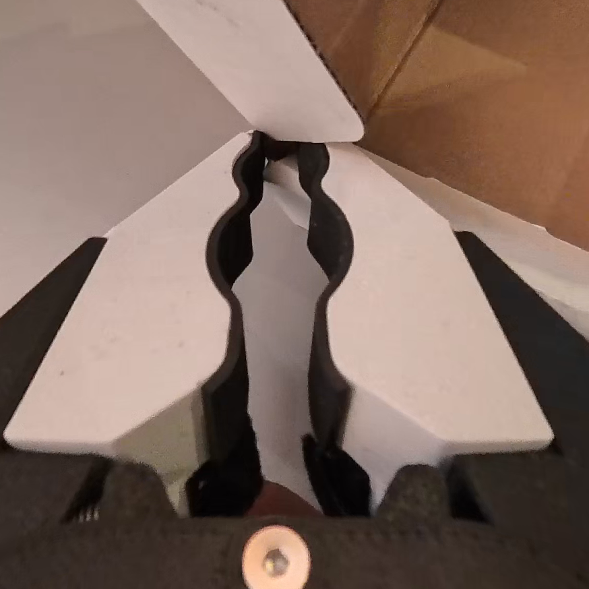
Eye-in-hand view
nearest to cam (the point at (494, 195)|the point at (446, 339)): the point at (446, 339)
range to the point at (259, 445): 0.172 m
depth of the point at (169, 230): 0.095 m
the point at (519, 256) to the point at (58, 402) depth separation: 0.062 m
the point at (519, 256) → the point at (259, 445) length: 0.092 m
